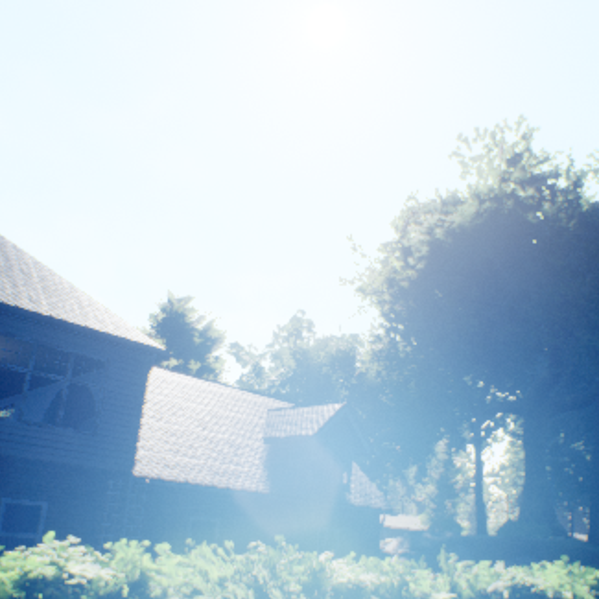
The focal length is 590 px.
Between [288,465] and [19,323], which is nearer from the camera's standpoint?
[19,323]

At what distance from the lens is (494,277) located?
125 feet

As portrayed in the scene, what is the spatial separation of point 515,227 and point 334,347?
33001mm

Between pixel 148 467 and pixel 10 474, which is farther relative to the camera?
pixel 148 467

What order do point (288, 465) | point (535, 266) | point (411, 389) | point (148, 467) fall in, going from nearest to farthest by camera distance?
1. point (148, 467)
2. point (288, 465)
3. point (535, 266)
4. point (411, 389)

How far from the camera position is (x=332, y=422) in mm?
19938

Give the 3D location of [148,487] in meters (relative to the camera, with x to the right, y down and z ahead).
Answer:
(-4.06, 5.12, 15.28)

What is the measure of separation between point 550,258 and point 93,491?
3197cm

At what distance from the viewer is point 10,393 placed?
2406 cm

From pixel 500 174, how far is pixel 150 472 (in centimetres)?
3533

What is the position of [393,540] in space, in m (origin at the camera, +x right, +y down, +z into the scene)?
(5.74, 14.79, 34.09)

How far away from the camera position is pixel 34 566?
423 centimetres

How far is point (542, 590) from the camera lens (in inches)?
360

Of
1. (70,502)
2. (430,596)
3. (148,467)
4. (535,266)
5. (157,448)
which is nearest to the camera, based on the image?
(430,596)

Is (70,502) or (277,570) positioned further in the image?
(70,502)

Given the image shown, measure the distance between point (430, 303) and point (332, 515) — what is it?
31.1m

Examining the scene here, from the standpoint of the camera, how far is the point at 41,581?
4.41 meters

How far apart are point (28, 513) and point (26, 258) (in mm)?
7353

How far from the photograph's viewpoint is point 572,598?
9868 millimetres

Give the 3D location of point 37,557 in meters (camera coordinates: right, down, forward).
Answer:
(-2.10, 2.09, 4.48)

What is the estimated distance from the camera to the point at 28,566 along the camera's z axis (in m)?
4.39

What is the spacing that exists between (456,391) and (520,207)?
50.4 feet

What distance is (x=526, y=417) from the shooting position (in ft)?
153
